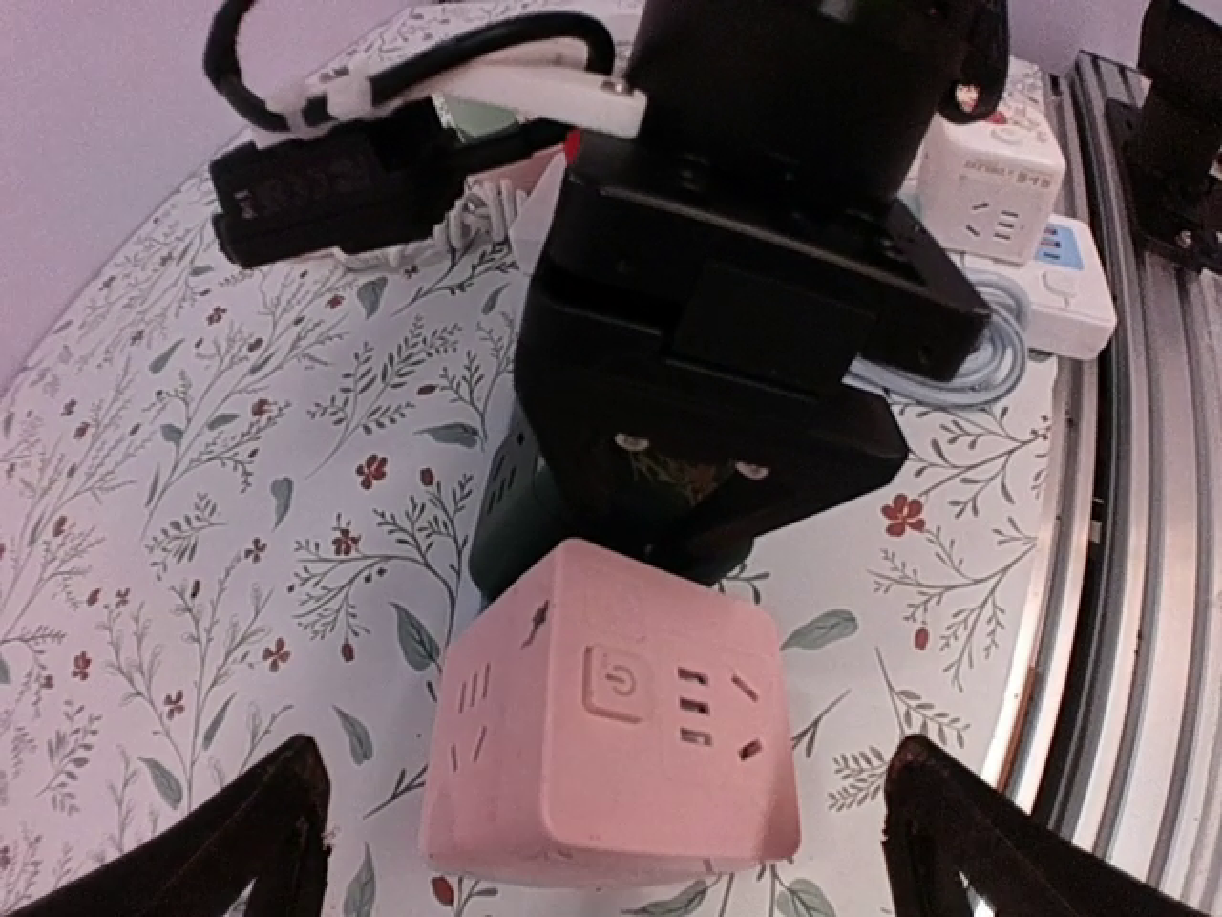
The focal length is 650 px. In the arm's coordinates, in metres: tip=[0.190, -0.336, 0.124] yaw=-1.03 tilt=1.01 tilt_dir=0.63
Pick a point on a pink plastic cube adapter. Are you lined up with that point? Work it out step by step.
Pink plastic cube adapter: pixel (613, 726)
Going straight down, the gripper lands at: (608, 786)
Gap right in the image ~ 0.000 m
Gap up in the image ~ 0.010 m
Image right, in the arm's axes = (cos(yaw), sin(yaw)) = (cos(-1.03), sin(-1.03)) = (0.515, -0.857)
Image up, in the arm's axes = (-sin(yaw), cos(yaw)) = (0.857, 0.515)
Move = gap right * image right + gap up * image up = 0.000 * (0.515, -0.857) + 0.010 * (0.857, 0.515) = (0.009, 0.005) m
Goal = tip + move = (0.190, -0.336) + (0.009, 0.005) = (0.199, -0.331) m
Length of the move = sqrt(0.009**2 + 0.005**2) = 0.010 m
Lined up (within 0.02 m)? 0.010 < 0.02, so yes
